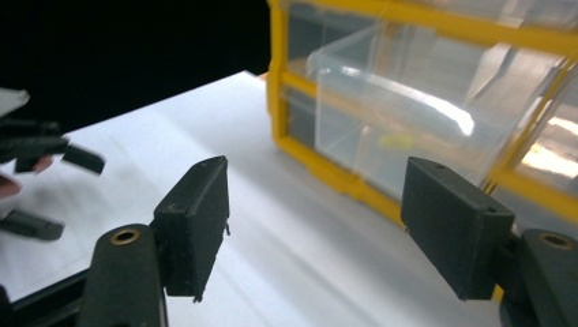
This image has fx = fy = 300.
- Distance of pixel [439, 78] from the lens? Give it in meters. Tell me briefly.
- 0.231 metres.
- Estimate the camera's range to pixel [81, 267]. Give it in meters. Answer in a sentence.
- It's 0.289 metres away.
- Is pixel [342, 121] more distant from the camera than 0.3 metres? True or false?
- false
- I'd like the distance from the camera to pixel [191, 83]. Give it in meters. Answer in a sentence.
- The depth is 1.065 metres.
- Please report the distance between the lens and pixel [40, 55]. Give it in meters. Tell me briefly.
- Depth: 0.737 metres.
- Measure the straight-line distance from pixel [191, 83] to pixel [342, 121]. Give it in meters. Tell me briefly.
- Estimated: 0.978 metres.
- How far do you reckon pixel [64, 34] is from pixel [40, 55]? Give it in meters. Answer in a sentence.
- It comes to 0.078 metres.
